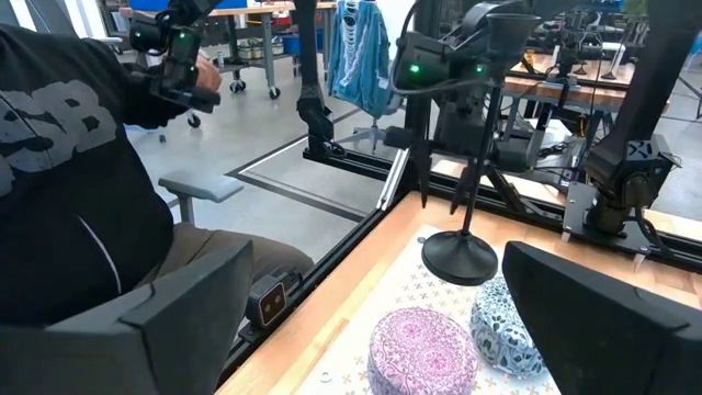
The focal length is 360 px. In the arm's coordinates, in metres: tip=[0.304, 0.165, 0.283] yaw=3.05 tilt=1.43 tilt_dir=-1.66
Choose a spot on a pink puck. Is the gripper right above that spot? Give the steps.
Pink puck: at (422, 361)
Where the gripper would land: below the picture
Gap right in the picture ≈ 0.030 m
Gap up in the picture ≈ 0.040 m
Picture right, in the arm's axes = (cos(yaw), sin(yaw)) = (cos(3.05), sin(3.05)) = (-0.996, 0.091)
Picture up, in the arm's axes = (-sin(yaw), cos(yaw)) = (-0.091, -0.996)
Move = gap right * picture right + gap up * picture up = 0.030 * (-0.996, 0.091) + 0.040 * (-0.091, -0.996) = (-0.034, -0.037) m
Target = tip + move = (0.304, 0.165) + (-0.034, -0.037) = (0.270, 0.128) m
Length of the move = sqrt((-0.034)^2 + (-0.037)^2) = 0.050 m
Lined up (within 0.02 m)? 0.050 >= 0.02, so no
